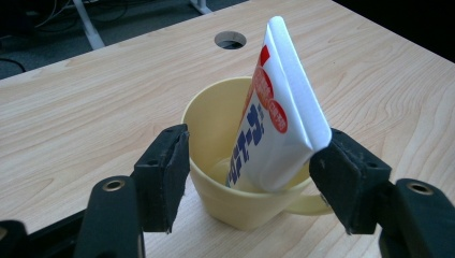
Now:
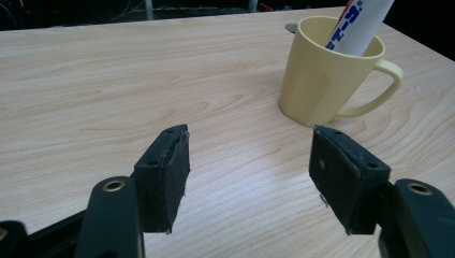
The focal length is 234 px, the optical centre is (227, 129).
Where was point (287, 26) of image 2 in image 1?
[217, 37]
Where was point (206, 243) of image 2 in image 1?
out of view
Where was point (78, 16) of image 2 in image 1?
out of view
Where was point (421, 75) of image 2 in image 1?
[390, 83]
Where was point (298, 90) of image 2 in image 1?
[213, 206]
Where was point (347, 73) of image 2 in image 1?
[272, 205]
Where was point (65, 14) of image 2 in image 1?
out of view
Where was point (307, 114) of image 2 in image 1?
[237, 224]
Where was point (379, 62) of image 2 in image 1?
hidden
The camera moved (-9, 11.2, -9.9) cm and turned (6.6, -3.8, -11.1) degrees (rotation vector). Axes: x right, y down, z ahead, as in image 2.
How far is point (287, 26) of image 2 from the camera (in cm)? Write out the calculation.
Match in image 1: (217, 37)
Lens distortion: small
With the camera's turn undone = (217, 37) rotated by (-6.6, 3.8, 11.1) degrees = (247, 68)
Disparity in y = 68 − 26 = 42 px
Pixels from centre = 68 − 129 = -61 px
Depth = (focal length × move down − pixels from centre × move ahead) ÷ disparity = (234 × 11.2 − (-61) × (-9.9)) ÷ 42 = (2620.8 − 603.9) ÷ 42 = 2016.9 ÷ 42 = 48.0 cm
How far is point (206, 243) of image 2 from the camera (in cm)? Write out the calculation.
Match in image 1: out of view, so can't triangulate
Depth by eye ≈ 18.4 cm
